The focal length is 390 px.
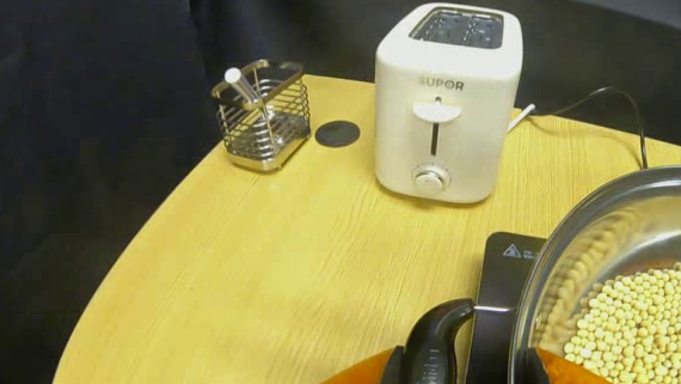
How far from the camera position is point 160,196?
2.257ft

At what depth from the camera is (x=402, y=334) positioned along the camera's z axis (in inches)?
9.88

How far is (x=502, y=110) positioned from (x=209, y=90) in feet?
1.915

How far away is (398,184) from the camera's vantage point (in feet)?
1.149

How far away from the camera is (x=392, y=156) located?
332 millimetres

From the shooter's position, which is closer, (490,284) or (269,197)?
(490,284)

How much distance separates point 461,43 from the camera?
292 mm

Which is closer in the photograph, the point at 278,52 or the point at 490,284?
the point at 490,284

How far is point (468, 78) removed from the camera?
25.4cm

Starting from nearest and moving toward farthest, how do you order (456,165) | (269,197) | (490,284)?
(490,284) → (456,165) → (269,197)

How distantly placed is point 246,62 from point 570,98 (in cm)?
56.7

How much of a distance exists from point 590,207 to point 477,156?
0.146m

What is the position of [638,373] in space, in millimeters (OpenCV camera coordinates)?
(149, 118, 138)

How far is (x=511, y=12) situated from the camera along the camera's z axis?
0.442 meters

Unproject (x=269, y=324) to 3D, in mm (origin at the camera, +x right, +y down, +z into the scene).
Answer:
(-60, 109, 269)

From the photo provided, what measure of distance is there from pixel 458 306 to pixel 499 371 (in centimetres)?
6.3

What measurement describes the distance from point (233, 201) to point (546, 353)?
321 millimetres

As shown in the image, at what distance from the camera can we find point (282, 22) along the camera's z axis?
59.3 cm

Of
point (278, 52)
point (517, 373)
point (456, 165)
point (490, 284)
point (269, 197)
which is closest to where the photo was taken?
point (517, 373)

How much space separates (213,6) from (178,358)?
0.616m

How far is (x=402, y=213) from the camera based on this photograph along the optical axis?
0.344 meters

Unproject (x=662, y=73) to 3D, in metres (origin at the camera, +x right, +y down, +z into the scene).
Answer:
(0.463, -0.214, 0.395)

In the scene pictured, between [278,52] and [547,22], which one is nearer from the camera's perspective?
[547,22]
